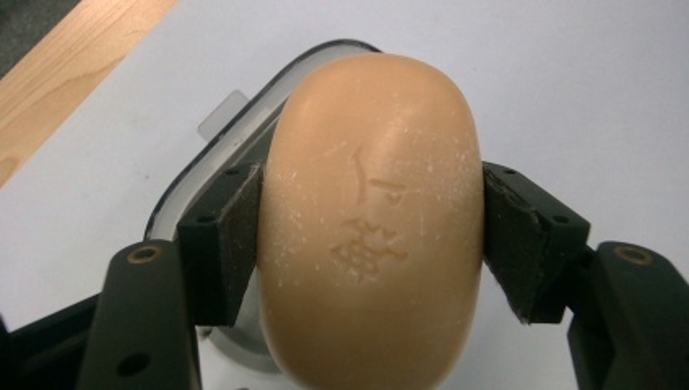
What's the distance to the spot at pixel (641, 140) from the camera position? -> ~188 mm.
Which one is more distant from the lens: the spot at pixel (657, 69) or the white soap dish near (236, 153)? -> The spot at pixel (657, 69).
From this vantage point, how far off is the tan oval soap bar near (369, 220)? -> ~79 mm.
